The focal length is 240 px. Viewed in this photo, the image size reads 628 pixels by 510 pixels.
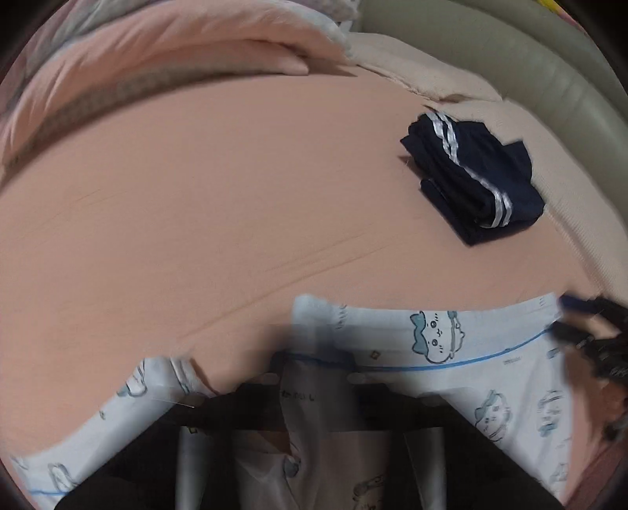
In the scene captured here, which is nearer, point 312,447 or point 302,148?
point 312,447

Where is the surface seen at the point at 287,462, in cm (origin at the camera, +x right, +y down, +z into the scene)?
(-1.0, 8.5, 8.0)

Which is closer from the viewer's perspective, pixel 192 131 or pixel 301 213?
pixel 301 213

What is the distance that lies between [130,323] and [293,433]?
0.344 feet

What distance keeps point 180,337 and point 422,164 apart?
210 millimetres

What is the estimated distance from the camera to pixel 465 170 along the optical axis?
0.461 feet

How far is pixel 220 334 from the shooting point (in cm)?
11.3

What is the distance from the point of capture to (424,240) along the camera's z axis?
15.9 centimetres

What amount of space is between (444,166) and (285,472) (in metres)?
0.213

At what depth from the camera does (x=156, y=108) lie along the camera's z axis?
0.772 feet

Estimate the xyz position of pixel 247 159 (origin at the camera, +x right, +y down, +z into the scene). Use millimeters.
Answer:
(-53, -88, 181)

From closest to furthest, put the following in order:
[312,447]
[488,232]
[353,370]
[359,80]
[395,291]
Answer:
[312,447] → [353,370] → [395,291] → [488,232] → [359,80]

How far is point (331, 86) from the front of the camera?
0.296 meters

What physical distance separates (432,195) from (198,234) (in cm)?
17.6

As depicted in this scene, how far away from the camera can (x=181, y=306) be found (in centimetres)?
11.7

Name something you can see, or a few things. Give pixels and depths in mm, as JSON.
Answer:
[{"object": "shorts", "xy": [432, 361], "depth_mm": 112}]

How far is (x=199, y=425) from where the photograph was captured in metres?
0.069

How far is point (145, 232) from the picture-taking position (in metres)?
0.137
